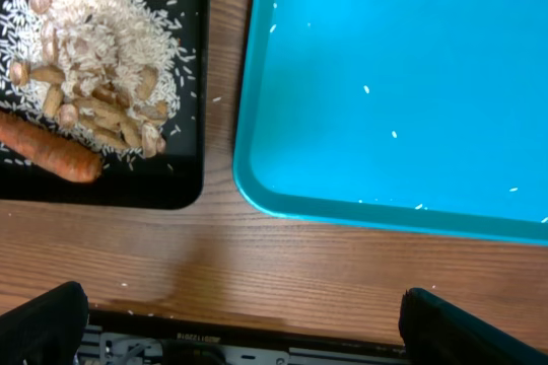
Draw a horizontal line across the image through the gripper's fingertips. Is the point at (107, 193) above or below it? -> Above
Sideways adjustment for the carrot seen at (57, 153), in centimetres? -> 13.6 centimetres left
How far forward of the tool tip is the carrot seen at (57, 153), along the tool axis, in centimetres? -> 15.2 centimetres
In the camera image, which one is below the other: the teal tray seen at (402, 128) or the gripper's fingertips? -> The gripper's fingertips
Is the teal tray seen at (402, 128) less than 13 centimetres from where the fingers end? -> Nope
